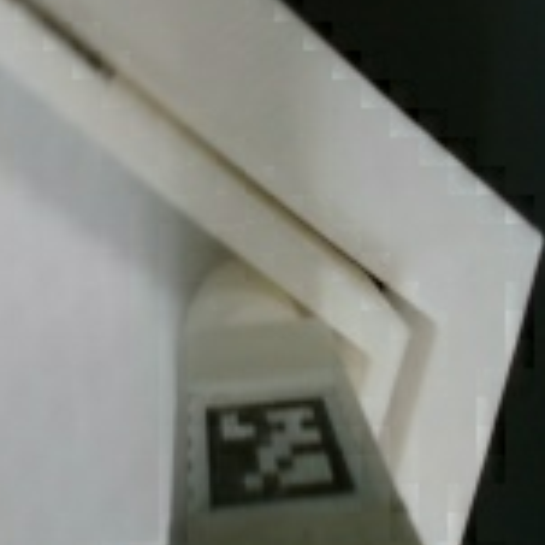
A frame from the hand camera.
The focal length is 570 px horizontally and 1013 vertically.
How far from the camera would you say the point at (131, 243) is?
Around 13.8 cm
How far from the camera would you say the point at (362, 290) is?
Around 12.6 cm
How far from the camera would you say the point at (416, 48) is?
Around 14.9 cm
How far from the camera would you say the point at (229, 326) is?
Around 11.1 cm
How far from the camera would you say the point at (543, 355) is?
Around 16.8 cm
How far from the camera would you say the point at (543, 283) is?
Around 16.5 cm
